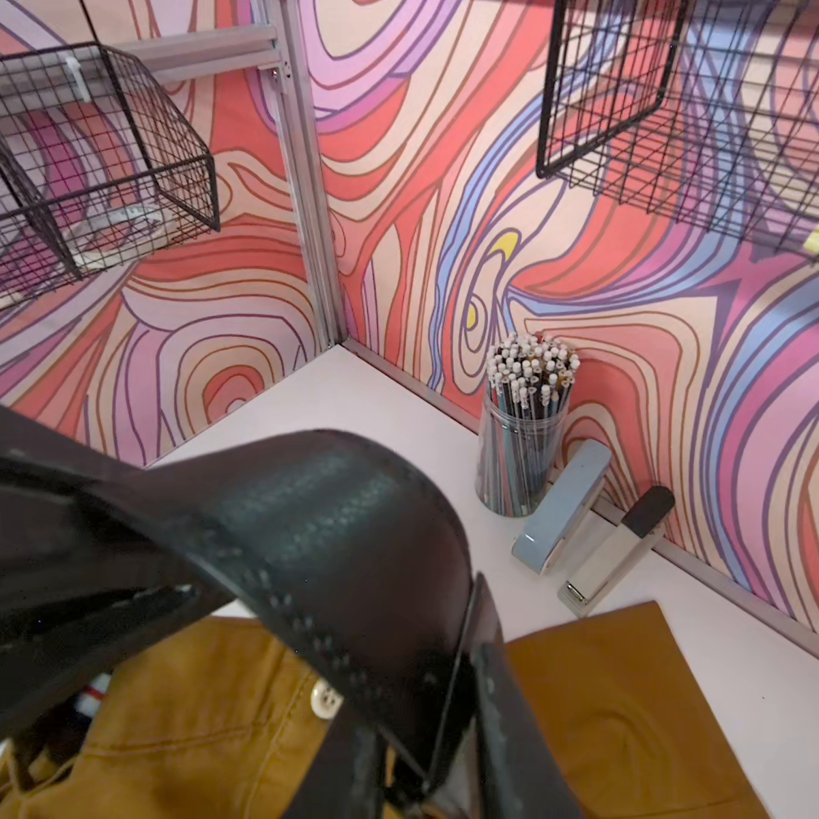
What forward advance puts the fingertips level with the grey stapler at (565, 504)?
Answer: 32.5 centimeters from the fingertips.
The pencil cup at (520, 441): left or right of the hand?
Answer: Right for the pencil cup at (520, 441).
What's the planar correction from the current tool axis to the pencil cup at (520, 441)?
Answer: The alignment correction needed for the pencil cup at (520, 441) in the gripper's frame is 7.9 centimeters to the right and 14.1 centimeters down.
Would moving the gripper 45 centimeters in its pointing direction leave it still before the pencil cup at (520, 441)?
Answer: no
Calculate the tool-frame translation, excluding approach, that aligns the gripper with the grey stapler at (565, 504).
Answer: Move the gripper 13.1 centimeters to the right and 20.9 centimeters down.
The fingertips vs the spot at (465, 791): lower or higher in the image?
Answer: The fingertips are higher in the image.
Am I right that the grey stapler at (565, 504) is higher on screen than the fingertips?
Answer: Yes.
